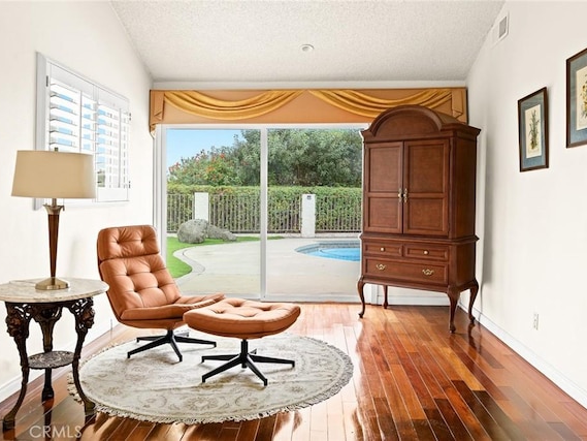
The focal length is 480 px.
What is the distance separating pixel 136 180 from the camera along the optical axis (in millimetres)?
4824

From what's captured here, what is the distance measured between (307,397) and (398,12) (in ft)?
10.8

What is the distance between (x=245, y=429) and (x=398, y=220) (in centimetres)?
263

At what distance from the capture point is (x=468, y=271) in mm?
4445

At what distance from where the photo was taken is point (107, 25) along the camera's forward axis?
13.5ft

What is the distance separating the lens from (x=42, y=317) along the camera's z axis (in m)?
2.52

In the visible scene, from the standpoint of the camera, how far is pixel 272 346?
147 inches

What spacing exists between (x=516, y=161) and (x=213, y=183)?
3.12 metres

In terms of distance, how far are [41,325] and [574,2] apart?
11.9ft

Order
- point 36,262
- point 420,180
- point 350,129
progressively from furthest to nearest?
1. point 350,129
2. point 420,180
3. point 36,262

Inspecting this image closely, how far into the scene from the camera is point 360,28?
14.5 ft

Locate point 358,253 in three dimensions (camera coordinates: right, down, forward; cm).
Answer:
(74, 38, 547)

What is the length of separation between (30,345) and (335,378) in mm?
1953

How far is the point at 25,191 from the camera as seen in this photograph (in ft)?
8.02

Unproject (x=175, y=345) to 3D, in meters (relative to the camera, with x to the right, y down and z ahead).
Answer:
(-0.84, 0.89, 3.45)

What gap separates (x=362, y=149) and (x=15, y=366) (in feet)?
12.5

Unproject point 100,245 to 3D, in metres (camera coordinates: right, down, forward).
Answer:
(-1.37, 0.18, 3.43)

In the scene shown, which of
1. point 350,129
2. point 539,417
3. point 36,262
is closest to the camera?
point 539,417

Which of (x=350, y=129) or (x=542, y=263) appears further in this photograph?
(x=350, y=129)

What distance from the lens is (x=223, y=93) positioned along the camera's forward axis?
525 cm

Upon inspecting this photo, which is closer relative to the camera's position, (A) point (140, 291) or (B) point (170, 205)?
(A) point (140, 291)

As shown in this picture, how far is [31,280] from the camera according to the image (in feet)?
9.01

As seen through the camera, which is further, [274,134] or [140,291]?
[274,134]
